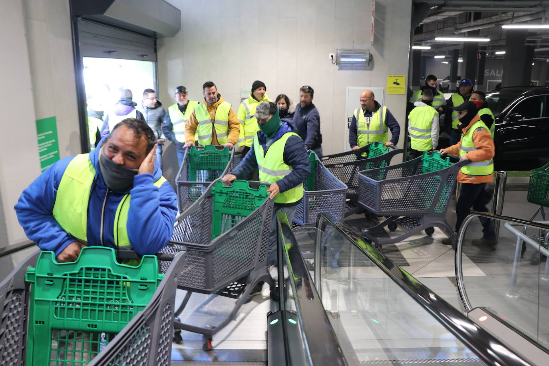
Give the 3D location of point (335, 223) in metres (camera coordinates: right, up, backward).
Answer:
(0.42, -0.28, -3.14)

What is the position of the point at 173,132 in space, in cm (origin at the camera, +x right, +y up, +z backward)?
(-176, 88, -778)

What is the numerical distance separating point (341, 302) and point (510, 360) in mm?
3001

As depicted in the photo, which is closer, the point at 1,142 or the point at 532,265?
the point at 1,142

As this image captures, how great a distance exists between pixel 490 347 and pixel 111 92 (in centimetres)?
668

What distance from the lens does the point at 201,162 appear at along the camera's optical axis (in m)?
5.75

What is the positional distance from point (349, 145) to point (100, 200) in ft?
23.4

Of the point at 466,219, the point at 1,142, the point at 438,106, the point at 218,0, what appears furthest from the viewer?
the point at 438,106

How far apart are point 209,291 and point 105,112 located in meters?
4.70

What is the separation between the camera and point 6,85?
3238 mm

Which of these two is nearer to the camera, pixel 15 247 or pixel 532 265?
pixel 15 247

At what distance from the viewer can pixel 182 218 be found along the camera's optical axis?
336 centimetres

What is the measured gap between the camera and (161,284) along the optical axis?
1702mm

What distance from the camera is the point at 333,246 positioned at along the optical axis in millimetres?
4223

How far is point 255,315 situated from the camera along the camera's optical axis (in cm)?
366

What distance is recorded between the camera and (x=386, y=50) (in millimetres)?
8422

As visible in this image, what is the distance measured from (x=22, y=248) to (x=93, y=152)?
1.65 m

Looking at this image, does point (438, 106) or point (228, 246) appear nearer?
point (228, 246)

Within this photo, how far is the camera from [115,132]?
2.11 m

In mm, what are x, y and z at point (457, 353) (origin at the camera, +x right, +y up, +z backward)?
(1198, -1117, -2930)

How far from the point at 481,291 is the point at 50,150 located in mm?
4180

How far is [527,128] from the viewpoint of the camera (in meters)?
9.16

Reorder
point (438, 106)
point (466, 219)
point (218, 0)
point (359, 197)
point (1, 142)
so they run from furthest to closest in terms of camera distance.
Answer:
1. point (438, 106)
2. point (218, 0)
3. point (359, 197)
4. point (466, 219)
5. point (1, 142)
